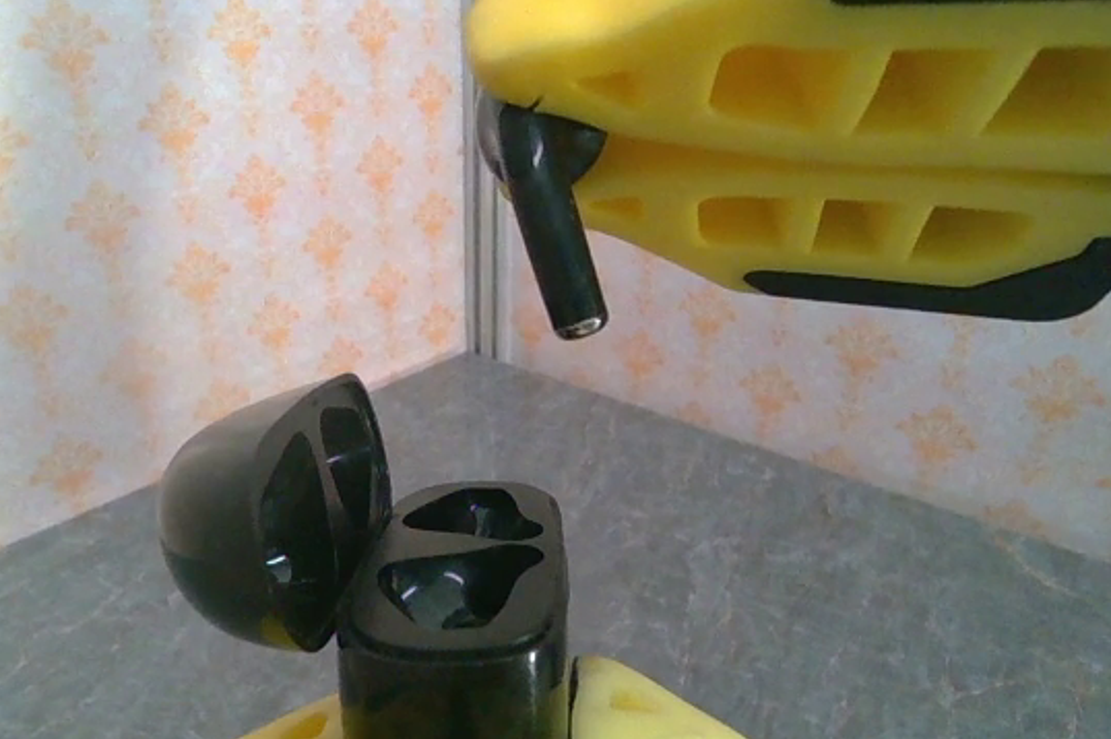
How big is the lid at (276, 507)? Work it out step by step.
Real size ≈ 2.4 cm
Opposite edges: (247, 408), (318, 647)
Size in pixels = √((318 - 247)² + (647 - 408)²) = 249 px
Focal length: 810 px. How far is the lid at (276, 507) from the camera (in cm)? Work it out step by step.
Distance from the camera = focal length × real size / size in pixels = 810 × 2.4 / 249 = 7.8 cm
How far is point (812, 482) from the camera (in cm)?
67.7
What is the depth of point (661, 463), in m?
0.710
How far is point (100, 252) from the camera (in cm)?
62.6
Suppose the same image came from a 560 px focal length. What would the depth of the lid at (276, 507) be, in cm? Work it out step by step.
Distance from the camera = focal length × real size / size in pixels = 560 × 2.4 / 249 = 5.4 cm
